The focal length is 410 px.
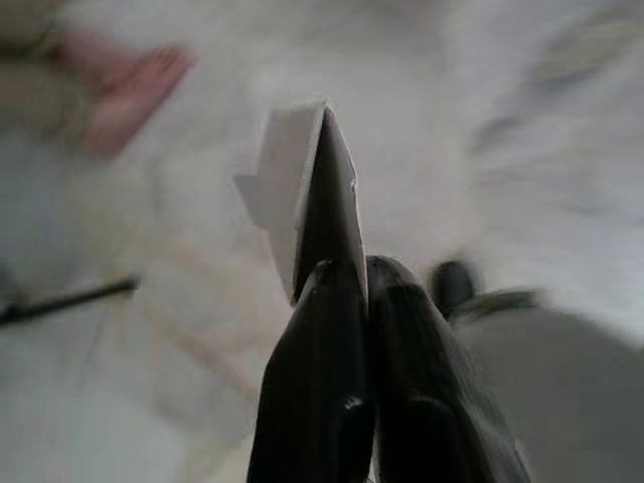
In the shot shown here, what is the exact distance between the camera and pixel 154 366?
0.803 meters

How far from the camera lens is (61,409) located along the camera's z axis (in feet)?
2.795

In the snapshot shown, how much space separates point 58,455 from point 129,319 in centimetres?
32.9

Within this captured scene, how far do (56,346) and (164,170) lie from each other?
0.437 m

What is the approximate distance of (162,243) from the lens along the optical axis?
0.796 meters

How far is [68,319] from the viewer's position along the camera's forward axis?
0.845 m

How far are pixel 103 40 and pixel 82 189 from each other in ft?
1.008

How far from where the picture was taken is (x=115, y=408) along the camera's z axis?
0.823m

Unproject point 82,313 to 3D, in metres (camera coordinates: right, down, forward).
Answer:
(-0.493, 0.140, 0.839)

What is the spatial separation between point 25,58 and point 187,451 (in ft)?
2.559

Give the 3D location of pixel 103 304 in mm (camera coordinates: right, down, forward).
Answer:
(-445, 120, 829)

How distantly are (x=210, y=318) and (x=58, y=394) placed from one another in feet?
1.276

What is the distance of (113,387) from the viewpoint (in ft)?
2.701

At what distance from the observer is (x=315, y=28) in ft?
2.559

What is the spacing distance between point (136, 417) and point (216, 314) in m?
0.274

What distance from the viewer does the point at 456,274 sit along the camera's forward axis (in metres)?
0.625

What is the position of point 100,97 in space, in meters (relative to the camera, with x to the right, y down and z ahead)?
(-0.413, -0.275, 0.756)

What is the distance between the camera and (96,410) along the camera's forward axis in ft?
2.741
